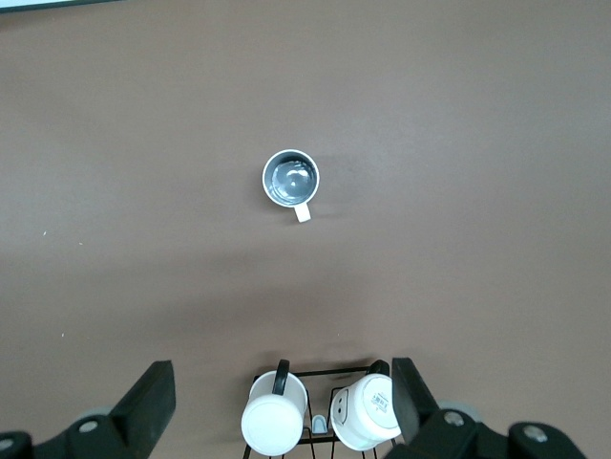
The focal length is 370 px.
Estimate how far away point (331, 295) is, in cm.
65.0
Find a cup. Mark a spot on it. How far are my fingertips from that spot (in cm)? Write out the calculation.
Where the fingertips would meet: at (283, 365), depth: about 16.4 cm
Cup: at (291, 179), depth: about 61.9 cm
Ahead = object depth - fingertip depth = 61.9 - 16.4 = 45.5 cm
Right of the fingertips: about -1.6 cm
Down from the fingertips: about -14.6 cm
Distance = sqrt(ahead^2 + right^2 + down^2) = sqrt(45.5^2 + (-1.6)^2 + (-14.6)^2) = 47.8 cm
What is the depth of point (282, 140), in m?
0.623
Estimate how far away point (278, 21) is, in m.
0.602
